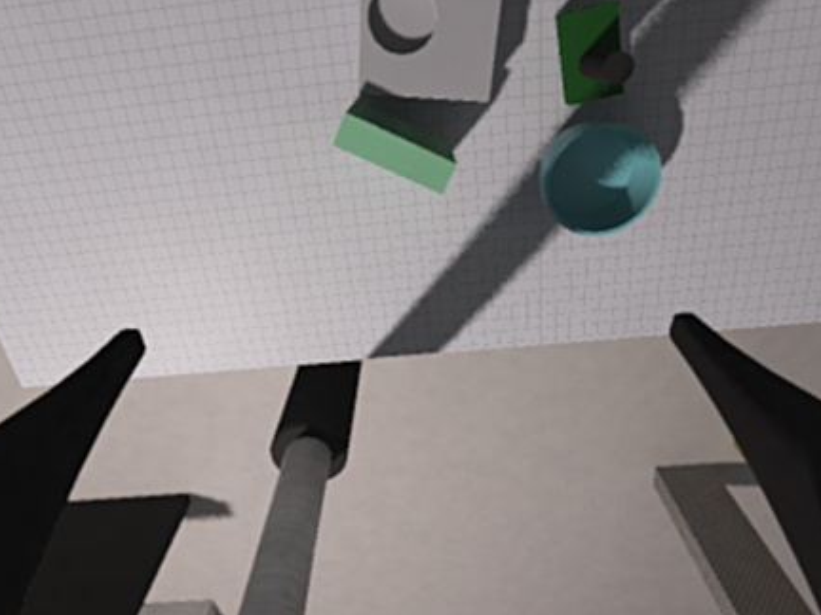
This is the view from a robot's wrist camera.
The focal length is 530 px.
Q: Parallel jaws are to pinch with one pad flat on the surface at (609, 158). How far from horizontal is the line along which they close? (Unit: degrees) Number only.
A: 90
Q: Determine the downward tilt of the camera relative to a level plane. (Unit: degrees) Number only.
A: 62
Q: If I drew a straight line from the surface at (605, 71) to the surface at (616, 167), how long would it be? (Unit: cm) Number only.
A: 12.7
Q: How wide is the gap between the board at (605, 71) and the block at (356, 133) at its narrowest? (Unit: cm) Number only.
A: 10.5
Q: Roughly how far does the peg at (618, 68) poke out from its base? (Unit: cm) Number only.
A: 6.1
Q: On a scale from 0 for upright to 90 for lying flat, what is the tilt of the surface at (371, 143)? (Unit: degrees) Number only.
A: 90
